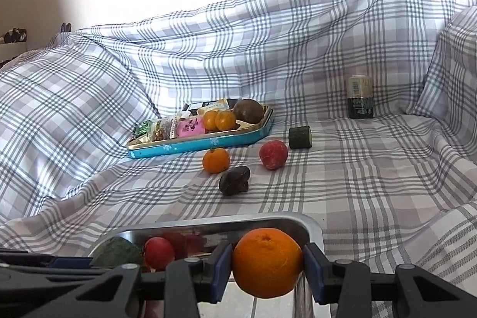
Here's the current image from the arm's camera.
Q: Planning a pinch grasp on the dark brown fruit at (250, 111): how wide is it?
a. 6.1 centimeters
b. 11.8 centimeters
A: a
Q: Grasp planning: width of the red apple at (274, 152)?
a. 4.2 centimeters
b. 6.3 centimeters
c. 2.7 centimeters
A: a
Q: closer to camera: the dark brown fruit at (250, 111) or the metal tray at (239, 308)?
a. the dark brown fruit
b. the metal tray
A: b
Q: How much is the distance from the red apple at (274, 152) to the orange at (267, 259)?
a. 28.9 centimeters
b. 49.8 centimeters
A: a
